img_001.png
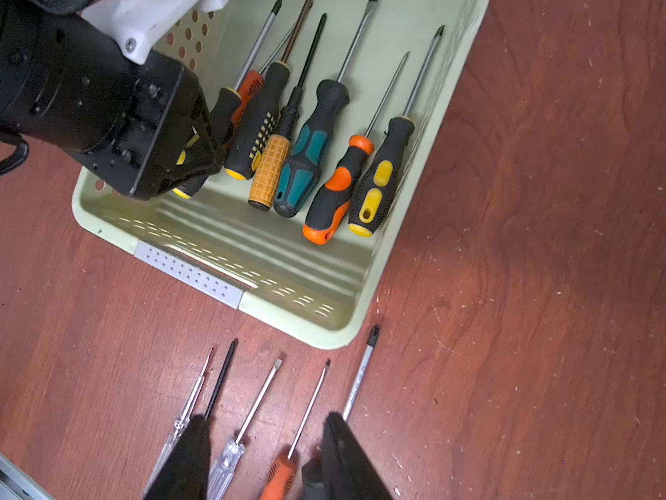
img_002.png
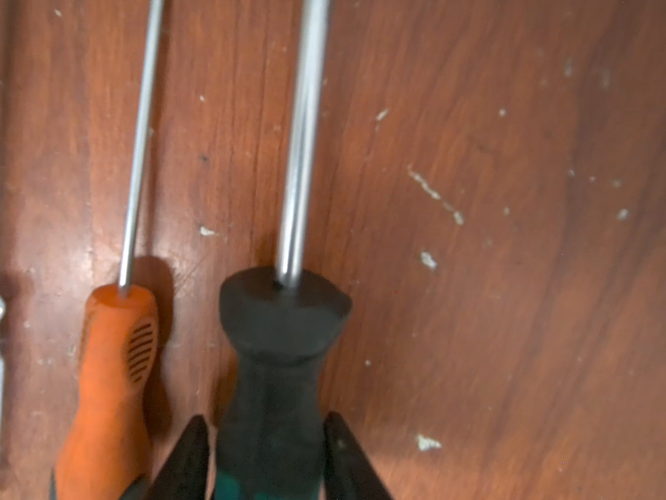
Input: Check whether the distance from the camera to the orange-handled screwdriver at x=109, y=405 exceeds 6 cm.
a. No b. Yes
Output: b
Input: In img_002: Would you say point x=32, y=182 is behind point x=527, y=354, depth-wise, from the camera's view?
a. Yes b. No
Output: b
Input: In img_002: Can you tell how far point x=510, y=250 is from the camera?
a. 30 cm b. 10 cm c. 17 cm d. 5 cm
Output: b
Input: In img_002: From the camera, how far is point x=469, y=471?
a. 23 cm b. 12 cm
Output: b
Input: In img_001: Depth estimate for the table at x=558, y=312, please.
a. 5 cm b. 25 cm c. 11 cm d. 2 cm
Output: b
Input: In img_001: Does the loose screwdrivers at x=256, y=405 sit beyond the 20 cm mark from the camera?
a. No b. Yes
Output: b
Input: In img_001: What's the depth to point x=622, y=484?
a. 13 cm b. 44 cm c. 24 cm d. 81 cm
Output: c
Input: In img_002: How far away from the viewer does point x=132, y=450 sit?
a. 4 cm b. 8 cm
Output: b
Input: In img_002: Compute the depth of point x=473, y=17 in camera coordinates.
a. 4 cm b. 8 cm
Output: b
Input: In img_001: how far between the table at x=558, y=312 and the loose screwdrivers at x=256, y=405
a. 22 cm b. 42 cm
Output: a
